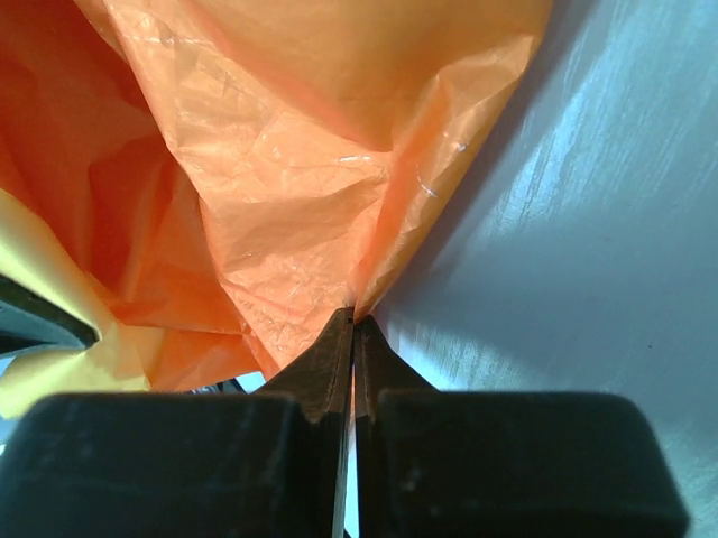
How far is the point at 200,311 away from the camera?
0.690 feet

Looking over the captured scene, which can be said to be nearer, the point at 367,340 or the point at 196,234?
the point at 367,340

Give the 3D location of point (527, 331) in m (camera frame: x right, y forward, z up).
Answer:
(0.039, 0.101, -0.015)

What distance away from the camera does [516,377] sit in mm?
111

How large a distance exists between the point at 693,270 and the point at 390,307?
0.293ft

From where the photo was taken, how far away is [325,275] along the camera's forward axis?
0.149 m

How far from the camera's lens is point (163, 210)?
0.203 m

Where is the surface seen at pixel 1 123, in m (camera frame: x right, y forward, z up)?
(-0.134, 0.163, 0.054)

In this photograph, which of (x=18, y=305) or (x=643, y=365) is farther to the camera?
(x=18, y=305)

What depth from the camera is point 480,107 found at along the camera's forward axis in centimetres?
8.2

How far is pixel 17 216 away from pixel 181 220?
2.52 inches

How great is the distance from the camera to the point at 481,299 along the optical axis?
0.109m

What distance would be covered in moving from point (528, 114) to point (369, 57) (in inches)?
1.46

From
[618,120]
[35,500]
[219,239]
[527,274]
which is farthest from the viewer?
[219,239]

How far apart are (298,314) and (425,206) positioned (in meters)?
0.081

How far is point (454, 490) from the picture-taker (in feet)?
0.097

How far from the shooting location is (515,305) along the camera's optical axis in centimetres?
10.1
